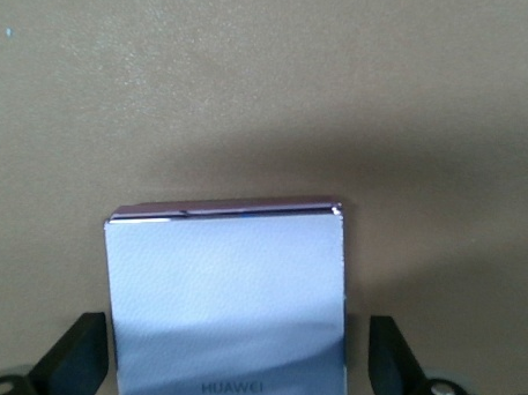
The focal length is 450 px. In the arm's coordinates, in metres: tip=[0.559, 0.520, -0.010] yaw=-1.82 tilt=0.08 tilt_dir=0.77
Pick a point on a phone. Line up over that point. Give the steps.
Phone: at (227, 289)
Spot straight below the gripper: (242, 327)
Error right in the picture ≈ -0.002 m
Error up in the picture ≈ 0.023 m
Picture right, in the arm's axes = (cos(yaw), sin(yaw)) = (cos(-1.82), sin(-1.82)) = (-0.247, -0.969)
Picture up, in the arm's axes = (-sin(yaw), cos(yaw)) = (0.969, -0.247)
Move = error right * picture right + error up * picture up = -0.002 * (-0.247, -0.969) + 0.023 * (0.969, -0.247) = (0.023, -0.004) m
Target = tip + move = (0.559, 0.520) + (0.023, -0.004) = (0.582, 0.516) m
Length of the move = sqrt(0.023^2 + (-0.004)^2) = 0.023 m
Lined up to begin with (within 0.02 m)? 0.023 >= 0.02, so no
